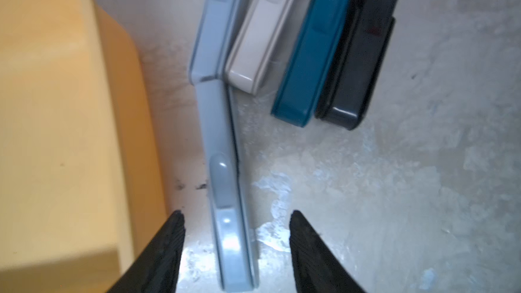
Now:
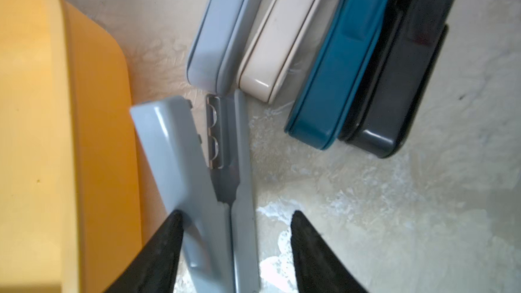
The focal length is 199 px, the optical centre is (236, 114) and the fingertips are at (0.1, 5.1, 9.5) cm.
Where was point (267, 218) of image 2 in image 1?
[260, 190]
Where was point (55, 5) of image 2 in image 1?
[87, 5]
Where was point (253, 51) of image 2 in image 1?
[237, 51]
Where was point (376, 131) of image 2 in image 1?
[342, 107]
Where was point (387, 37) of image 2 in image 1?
[348, 30]
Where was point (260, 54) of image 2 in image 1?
[242, 53]
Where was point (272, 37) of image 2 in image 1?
[252, 37]
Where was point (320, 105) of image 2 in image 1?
[298, 89]
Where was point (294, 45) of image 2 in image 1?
[272, 42]
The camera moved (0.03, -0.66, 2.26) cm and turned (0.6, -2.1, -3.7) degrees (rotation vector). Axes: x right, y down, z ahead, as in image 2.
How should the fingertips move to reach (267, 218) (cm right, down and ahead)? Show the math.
Match in image 1: (260, 190)
Lens distortion: small, but non-square pixels can throw off triangulation
Depth ~ 14.2 cm
Right of the camera ~ 2.2 cm
Down from the camera ~ 6.9 cm
From the fingertips = (right, down, depth) - fingertips = (2.2, 6.9, 14.2) - (0.1, 5.1, 9.5) = (2.1, 1.8, 4.7) cm
Would closing now pinch that exact spot? no
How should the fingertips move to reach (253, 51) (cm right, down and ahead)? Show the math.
Match in image 1: (237, 51)
Lens distortion: small
With the camera's turn undone = (237, 51) rotated by (-0.6, 2.1, 3.7) degrees = (248, 54)
Shift in x = 248 - 253 = -5 px, too small to triangulate
Depth ~ 12.3 cm
Right of the camera ~ 1.0 cm
Down from the camera ~ -3.6 cm
From the fingertips = (right, down, depth) - fingertips = (1.0, -3.6, 12.3) - (0.1, 5.1, 9.5) = (0.9, -8.7, 2.8) cm
Would closing now pinch that exact spot? no
